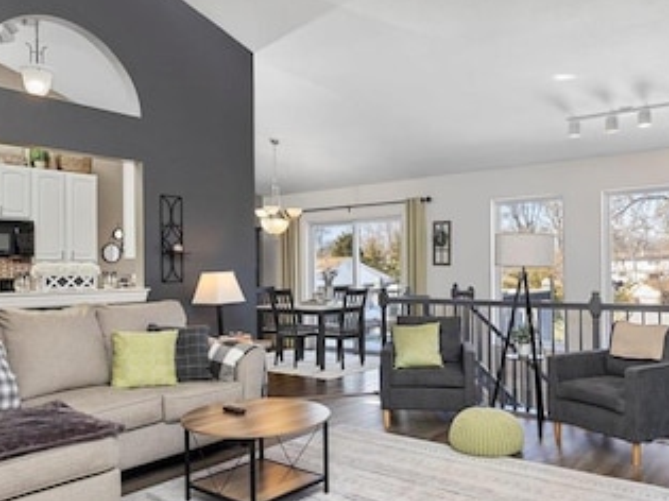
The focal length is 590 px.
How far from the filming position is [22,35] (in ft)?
18.6

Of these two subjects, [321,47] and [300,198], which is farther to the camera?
[300,198]

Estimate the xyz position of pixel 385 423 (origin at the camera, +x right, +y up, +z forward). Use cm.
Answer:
(40, -133, 449)

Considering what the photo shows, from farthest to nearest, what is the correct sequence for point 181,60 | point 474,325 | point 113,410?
point 474,325
point 181,60
point 113,410

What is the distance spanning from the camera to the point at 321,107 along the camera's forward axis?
6.61m

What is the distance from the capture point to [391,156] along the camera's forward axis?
770cm

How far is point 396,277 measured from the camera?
8904 mm

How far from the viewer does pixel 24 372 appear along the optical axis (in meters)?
3.41

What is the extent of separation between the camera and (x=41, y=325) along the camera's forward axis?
360 centimetres

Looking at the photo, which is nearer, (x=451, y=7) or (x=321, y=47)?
(x=451, y=7)

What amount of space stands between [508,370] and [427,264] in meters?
2.31

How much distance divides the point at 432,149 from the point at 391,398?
373 cm

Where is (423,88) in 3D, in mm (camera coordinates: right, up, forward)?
(874, 1563, 5742)

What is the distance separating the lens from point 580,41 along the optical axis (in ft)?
14.6

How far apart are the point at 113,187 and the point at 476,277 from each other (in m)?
4.57

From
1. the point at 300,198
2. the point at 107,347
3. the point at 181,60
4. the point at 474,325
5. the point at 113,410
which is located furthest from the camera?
the point at 300,198

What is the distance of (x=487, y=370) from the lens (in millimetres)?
5778

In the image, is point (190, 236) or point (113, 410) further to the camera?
point (190, 236)

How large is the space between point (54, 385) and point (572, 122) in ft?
16.1

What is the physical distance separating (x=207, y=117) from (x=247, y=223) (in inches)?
38.7

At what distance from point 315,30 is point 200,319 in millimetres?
2605

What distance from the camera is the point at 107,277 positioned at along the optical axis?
566 centimetres

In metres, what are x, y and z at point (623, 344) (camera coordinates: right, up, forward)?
(2.05, -0.67, 4.09)
